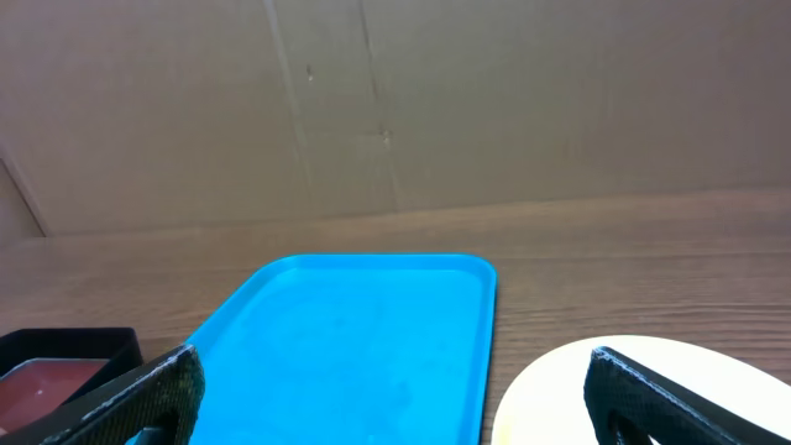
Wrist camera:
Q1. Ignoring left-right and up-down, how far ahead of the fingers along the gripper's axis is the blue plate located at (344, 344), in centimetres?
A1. about 22.6 centimetres

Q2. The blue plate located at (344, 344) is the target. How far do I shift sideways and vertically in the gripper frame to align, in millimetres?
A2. left 47 millimetres, then down 193 millimetres

